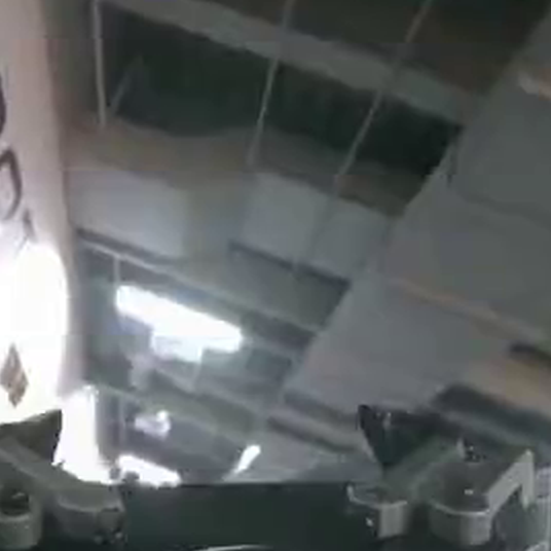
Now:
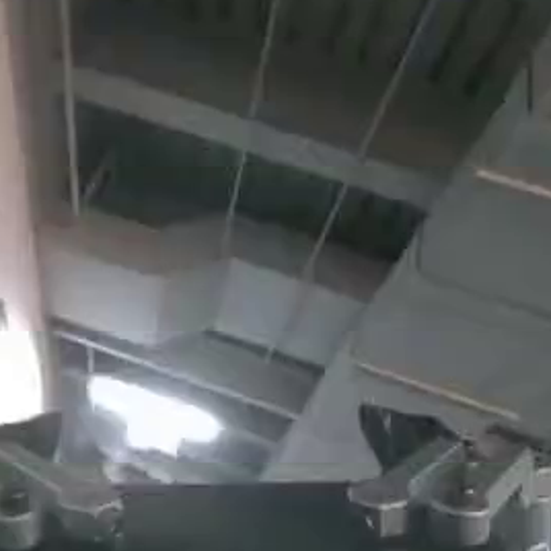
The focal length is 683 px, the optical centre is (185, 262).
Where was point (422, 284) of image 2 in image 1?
[454, 199]
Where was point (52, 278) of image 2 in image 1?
[78, 189]
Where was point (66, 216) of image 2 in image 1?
[93, 125]
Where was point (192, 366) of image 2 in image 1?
[217, 279]
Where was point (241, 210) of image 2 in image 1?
[270, 122]
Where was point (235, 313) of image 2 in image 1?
[261, 226]
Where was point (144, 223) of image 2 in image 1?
[172, 133]
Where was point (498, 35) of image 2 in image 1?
out of view
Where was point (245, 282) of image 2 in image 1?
[273, 195]
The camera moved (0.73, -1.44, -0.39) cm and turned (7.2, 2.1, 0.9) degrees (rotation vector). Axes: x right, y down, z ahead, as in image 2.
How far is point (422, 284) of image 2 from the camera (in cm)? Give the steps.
Same point in image 1: (454, 199)
Lens distortion: small
Without the rotation = (454, 199) rotated by (-7.2, -2.1, -0.9) degrees = (424, 281)
Parallax in y = 281 - 284 = -3 px, too small to triangulate
Estimated depth ≈ 337.9 cm
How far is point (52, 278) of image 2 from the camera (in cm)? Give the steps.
Same point in image 1: (78, 189)
Lens distortion: small
Without the rotation = (78, 189) rotated by (-7.2, -2.1, -0.9) degrees = (52, 277)
Parallax in y = 277 - 278 = -1 px, too small to triangulate
Estimated depth ≈ 535.9 cm
